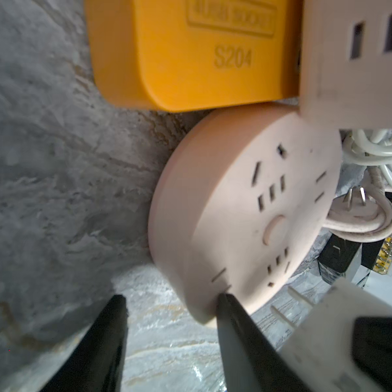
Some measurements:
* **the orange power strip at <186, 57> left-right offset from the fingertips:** 0.3 cm right.
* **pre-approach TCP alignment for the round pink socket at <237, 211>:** 2.2 cm right / 4.8 cm up.
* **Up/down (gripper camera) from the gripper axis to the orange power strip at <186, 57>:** Up.
